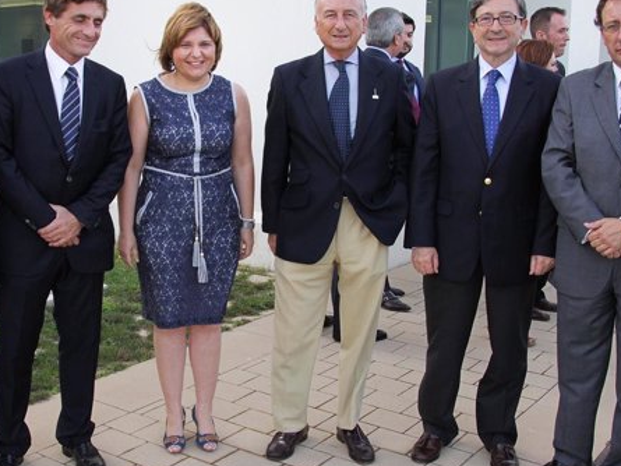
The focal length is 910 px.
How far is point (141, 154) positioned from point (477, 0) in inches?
62.5

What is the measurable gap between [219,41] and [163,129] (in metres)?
0.47

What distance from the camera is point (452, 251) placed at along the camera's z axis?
399 cm

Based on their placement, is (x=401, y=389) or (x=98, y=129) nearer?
(x=98, y=129)

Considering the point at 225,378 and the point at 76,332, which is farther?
the point at 225,378

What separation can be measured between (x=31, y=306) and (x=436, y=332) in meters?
1.80

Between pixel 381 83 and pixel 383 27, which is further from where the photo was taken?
pixel 383 27

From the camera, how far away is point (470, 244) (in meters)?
3.96

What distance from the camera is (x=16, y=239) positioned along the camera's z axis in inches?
145

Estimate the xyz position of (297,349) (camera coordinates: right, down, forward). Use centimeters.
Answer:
(-6, 54, 420)

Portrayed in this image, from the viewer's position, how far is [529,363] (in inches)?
226

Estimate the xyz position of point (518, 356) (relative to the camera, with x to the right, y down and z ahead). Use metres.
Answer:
(0.92, 0.55, 4.12)

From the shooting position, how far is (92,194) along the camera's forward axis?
3784 millimetres

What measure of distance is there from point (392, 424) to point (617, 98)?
6.39ft

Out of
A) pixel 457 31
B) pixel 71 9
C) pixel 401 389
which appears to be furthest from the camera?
pixel 457 31

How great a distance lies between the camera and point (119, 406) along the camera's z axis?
4.76m

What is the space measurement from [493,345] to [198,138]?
1598mm

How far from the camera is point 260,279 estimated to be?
299 inches

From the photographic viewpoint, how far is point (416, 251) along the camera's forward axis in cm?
405

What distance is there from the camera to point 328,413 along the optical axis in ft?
15.7

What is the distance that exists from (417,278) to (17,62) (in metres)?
4.90

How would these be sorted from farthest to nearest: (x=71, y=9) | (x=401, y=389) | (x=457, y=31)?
(x=457, y=31), (x=401, y=389), (x=71, y=9)

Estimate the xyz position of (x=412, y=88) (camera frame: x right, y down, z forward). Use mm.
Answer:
(642, -913, 5825)
